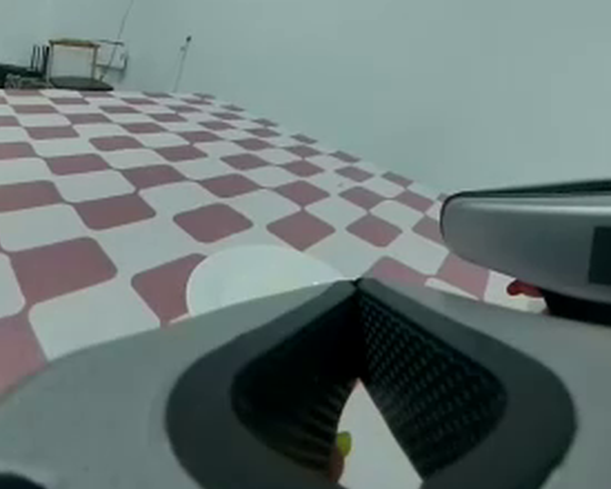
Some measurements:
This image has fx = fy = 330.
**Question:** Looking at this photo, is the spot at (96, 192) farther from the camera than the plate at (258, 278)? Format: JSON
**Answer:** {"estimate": true}

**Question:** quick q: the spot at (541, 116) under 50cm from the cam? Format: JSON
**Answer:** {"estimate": false}

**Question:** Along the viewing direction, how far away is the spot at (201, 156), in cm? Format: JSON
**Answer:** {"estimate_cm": 56.9}

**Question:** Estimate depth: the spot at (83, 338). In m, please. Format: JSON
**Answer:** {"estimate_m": 0.237}

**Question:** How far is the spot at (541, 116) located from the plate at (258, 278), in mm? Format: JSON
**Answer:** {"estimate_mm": 1313}

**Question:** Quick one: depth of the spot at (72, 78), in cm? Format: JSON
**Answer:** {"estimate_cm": 200.2}

